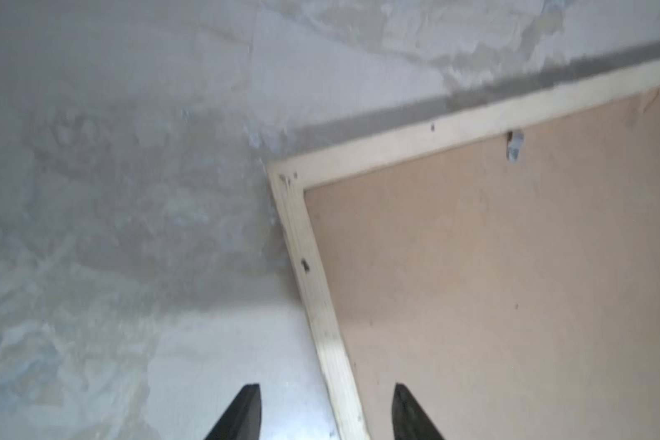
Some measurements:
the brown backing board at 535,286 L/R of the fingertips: right
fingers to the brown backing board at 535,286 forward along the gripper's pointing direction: 78 mm
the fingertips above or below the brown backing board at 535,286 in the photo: below
